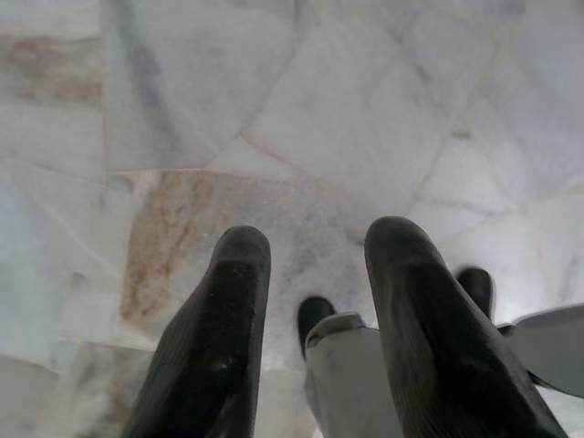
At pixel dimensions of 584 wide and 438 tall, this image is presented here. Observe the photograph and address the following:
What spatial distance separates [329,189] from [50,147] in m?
0.483

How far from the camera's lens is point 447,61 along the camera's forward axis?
0.654 m

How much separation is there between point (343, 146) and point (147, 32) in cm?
39.5

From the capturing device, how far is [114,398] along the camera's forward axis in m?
0.619

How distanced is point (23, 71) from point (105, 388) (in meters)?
0.559

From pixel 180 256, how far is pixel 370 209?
1.100ft

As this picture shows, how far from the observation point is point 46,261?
24.58 inches

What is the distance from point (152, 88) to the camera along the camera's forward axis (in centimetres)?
63.5

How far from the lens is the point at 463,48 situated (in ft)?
2.156

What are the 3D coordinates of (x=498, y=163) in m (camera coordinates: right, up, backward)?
(0.361, 0.096, -0.650)

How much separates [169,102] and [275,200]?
9.81 inches

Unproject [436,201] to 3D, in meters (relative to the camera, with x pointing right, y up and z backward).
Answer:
(0.246, 0.029, -0.639)

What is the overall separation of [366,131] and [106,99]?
45.3 cm

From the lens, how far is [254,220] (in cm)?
62.9

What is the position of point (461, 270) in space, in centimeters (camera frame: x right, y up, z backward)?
(28.7, -9.1, -63.4)

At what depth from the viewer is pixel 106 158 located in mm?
630

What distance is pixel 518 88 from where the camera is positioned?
65.9 centimetres

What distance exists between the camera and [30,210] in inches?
24.61
